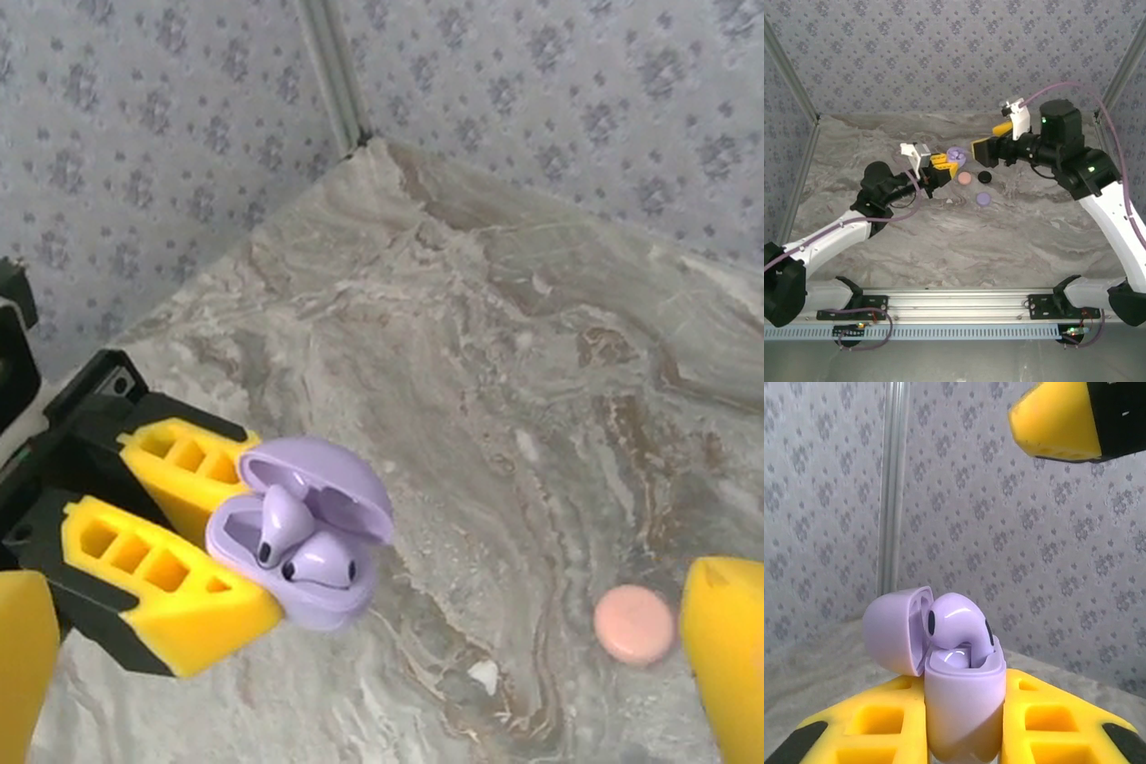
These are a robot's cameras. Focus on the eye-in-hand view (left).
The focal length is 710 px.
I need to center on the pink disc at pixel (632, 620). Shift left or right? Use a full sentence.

The side of the gripper that the pink disc at pixel (632, 620) is on is the right.

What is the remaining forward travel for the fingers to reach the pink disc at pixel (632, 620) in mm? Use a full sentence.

Looking down the gripper's axis, the fingertips are behind the pink disc at pixel (632, 620) by 257 mm.

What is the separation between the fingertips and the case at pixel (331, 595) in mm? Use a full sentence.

From the end effector fingertips to the case at pixel (331, 595) it is 96 mm.

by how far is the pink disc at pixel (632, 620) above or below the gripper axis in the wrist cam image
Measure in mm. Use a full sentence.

In the eye-in-hand camera, the up/down gap between the gripper's aim and the pink disc at pixel (632, 620) is 288 mm down.

